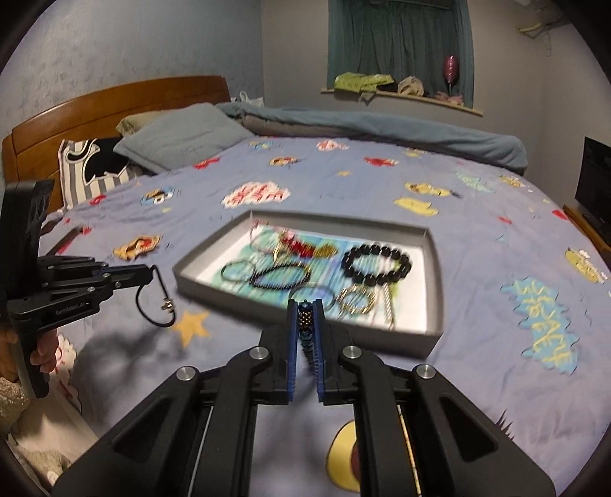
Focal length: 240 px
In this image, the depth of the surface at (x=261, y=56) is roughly one hundred eighty-five centimetres.
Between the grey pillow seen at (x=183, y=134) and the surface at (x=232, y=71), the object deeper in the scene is the surface at (x=232, y=71).
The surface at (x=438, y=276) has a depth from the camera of twenty-one centimetres.
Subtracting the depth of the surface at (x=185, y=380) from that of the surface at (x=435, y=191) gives forty-six centimetres.
